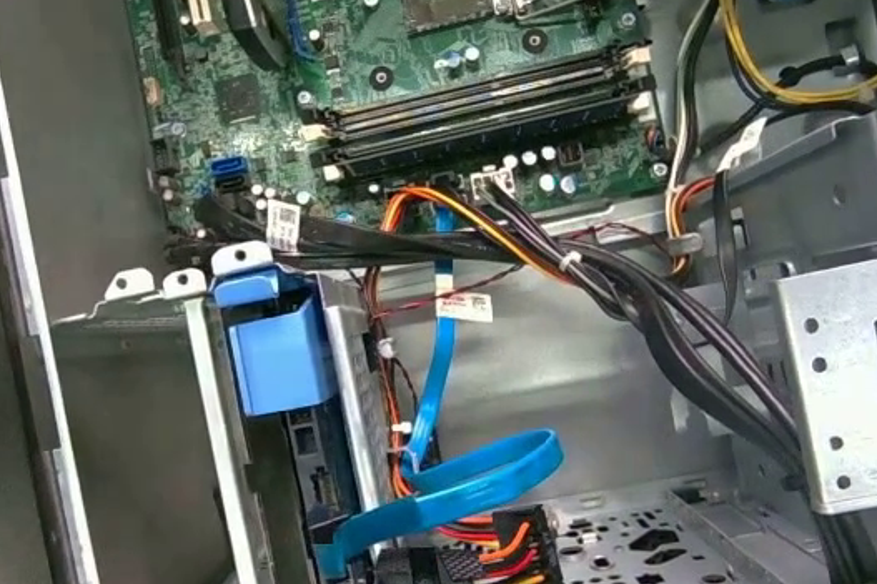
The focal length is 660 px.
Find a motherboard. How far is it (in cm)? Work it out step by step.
Location: (331, 64)
Edges: (143, 77), (646, 49)
Size in pixels = sqrt((646 - 143)**2 + (77 - 49)**2) = 504 px
True size ~ 24.4 cm
Depth = focal length * true size / size in pixels = 660 * 24.4 / 504 = 32.0 cm
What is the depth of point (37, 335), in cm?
18.2
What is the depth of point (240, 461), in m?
0.193
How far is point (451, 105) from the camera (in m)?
0.310
